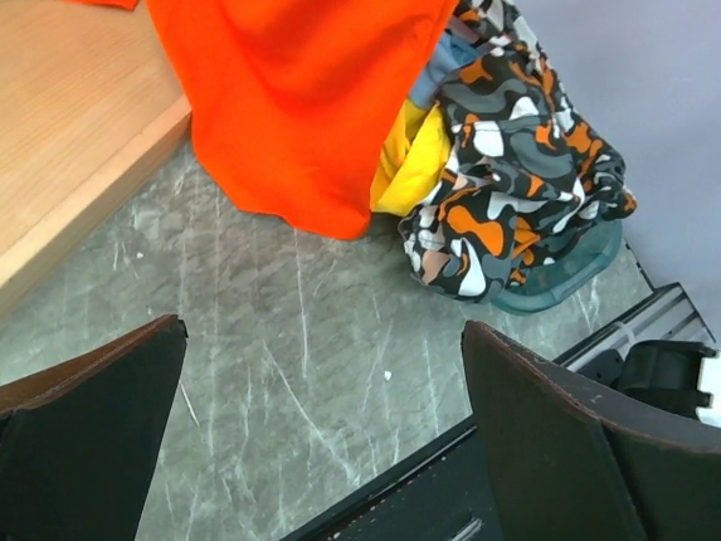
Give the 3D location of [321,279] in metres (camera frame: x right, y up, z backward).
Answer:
(-0.037, -0.009, -0.469)

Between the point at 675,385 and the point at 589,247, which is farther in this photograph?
the point at 589,247

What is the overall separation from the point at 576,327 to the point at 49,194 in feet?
1.850

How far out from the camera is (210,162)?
440mm

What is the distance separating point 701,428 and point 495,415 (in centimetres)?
4.9

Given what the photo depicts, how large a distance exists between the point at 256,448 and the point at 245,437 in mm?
12

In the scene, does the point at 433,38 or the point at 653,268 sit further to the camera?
the point at 653,268

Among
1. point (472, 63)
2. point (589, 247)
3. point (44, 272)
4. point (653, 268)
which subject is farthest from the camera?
point (653, 268)

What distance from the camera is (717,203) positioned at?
629 mm

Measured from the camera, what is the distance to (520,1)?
2.434ft

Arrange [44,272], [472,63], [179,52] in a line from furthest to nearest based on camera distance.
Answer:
1. [472,63]
2. [179,52]
3. [44,272]

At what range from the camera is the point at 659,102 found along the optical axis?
641mm

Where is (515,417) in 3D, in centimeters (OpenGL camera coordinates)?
(3.3, -3.1, -10.5)

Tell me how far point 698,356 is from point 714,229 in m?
0.299

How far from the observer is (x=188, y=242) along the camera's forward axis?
42.5 cm

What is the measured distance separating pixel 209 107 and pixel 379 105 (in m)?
0.154

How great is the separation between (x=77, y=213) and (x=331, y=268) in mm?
223

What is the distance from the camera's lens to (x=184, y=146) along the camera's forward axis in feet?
1.488

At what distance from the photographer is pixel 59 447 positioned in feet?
0.271

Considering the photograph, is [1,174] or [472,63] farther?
[472,63]

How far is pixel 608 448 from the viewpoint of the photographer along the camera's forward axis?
6.9 cm

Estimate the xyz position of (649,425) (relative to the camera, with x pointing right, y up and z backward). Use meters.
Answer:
(0.042, -0.023, -0.073)

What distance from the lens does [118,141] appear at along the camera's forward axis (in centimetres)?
42.3
